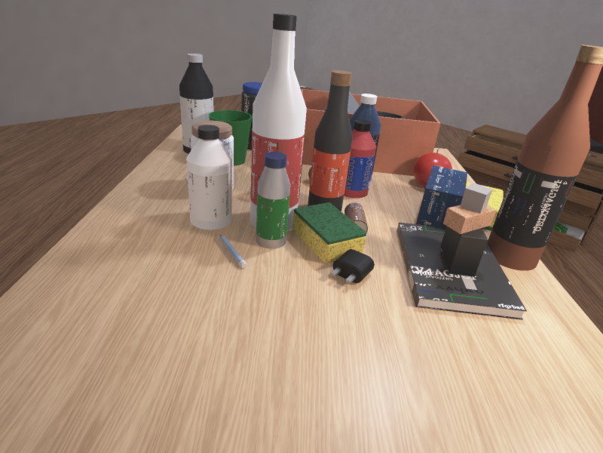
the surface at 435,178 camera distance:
69.7 centimeters
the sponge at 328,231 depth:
57.8 centimeters
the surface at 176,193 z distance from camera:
72.5 centimeters
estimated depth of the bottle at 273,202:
55.9 centimeters
